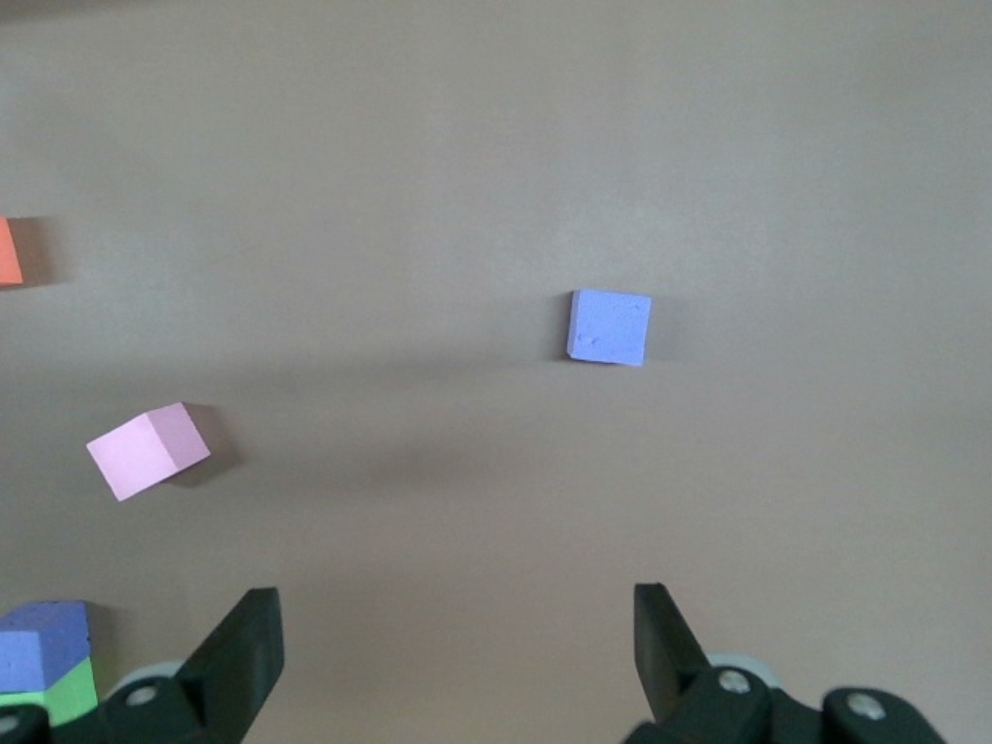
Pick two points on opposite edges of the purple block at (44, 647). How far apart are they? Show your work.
True size ≈ 8.2 cm
Edge pixels: (44, 603), (44, 690)
Size in the image = 690 − 603 = 87 px
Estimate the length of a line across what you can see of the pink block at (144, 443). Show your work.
True size ≈ 5.7 cm
Edge pixels: (132, 421), (164, 478)
Size in the image = √((164 − 132)² + (478 − 421)²) = 65 px
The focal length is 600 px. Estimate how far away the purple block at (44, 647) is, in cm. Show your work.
Distance = focal length × true size / size in the image = 600 × 8.2 / 87 = 56.6 cm
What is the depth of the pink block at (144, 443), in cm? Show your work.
Distance = focal length × true size / size in the image = 600 × 5.7 / 65 = 52.6 cm
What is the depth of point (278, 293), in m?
0.567
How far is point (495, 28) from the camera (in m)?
0.534
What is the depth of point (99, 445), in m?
0.525
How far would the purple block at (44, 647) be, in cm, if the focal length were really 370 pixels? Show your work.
Distance = focal length × true size / size in the image = 370 × 8.2 / 87 = 34.9 cm
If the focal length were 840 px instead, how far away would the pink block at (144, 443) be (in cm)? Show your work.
Distance = focal length × true size / size in the image = 840 × 5.7 / 65 = 73.7 cm
